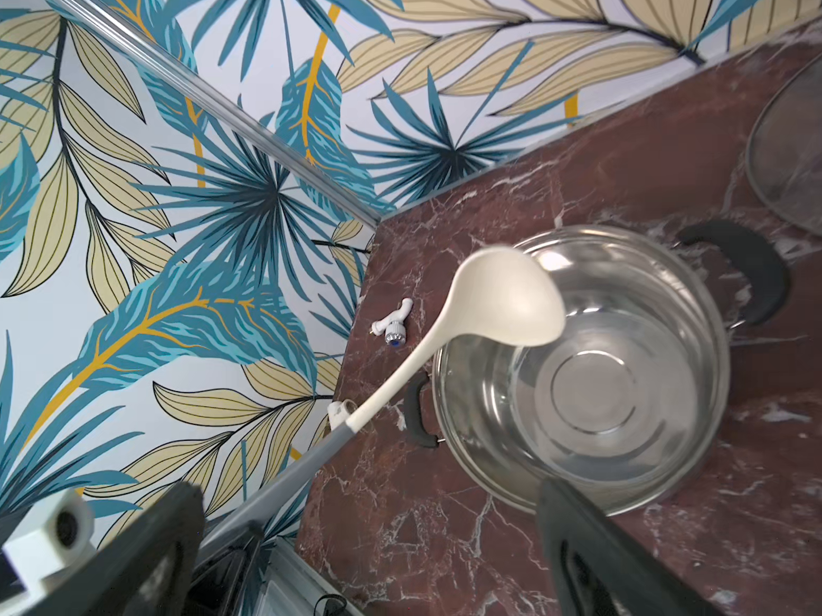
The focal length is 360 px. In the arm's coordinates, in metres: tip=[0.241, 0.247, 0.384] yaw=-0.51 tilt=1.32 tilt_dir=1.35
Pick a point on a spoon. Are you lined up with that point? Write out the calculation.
Spoon: pixel (502, 304)
Going straight down, the gripper lands at: (717, 592)
Offset right in the picture ≈ 0.002 m
Offset up in the picture ≈ 0.131 m
Picture right, in the arm's axes = (cos(yaw), sin(yaw)) = (cos(-0.51), sin(-0.51)) = (0.873, -0.488)
Picture up, in the arm's axes = (-sin(yaw), cos(yaw)) = (0.488, 0.873)
Move = offset right * picture right + offset up * picture up = 0.002 * (0.873, -0.488) + 0.131 * (0.488, 0.873) = (0.066, 0.113) m
Target = tip + move = (0.241, 0.247) + (0.066, 0.113) = (0.307, 0.360) m
Distance to move = sqrt(0.066^2 + 0.113^2) = 0.131 m
Lined up (within 0.02 m)? 0.131 >= 0.02, so no
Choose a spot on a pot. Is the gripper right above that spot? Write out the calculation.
Pot: pixel (597, 410)
Going straight down, the gripper lands at: (717, 592)
Offset right in the picture ≈ -0.027 m
Offset up in the picture ≈ 0.147 m
Picture right, in the arm's axes = (cos(yaw), sin(yaw)) = (cos(-0.51), sin(-0.51)) = (0.873, -0.488)
Picture up, in the arm's axes = (-sin(yaw), cos(yaw)) = (0.488, 0.873)
Move = offset right * picture right + offset up * picture up = -0.027 * (0.873, -0.488) + 0.147 * (0.488, 0.873) = (0.048, 0.142) m
Target = tip + move = (0.241, 0.247) + (0.048, 0.142) = (0.289, 0.389) m
Distance to move = sqrt(0.048^2 + 0.142^2) = 0.150 m
Lined up (within 0.02 m)? 0.150 >= 0.02, so no
